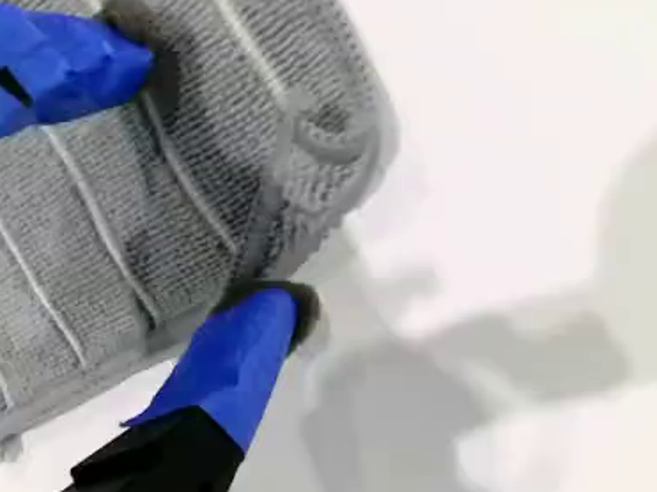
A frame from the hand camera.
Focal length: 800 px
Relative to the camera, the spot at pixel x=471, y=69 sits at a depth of 5.4 in.
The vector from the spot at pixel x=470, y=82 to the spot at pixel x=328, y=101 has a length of 1.0 in.
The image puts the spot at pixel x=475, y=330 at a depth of 6.0 in.
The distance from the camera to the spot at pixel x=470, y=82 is 5.4 in.
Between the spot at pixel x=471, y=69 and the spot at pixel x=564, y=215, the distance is 1.2 in.
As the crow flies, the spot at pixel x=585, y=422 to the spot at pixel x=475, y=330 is 1.0 in.
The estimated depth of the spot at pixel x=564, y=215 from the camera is 5.5 in.
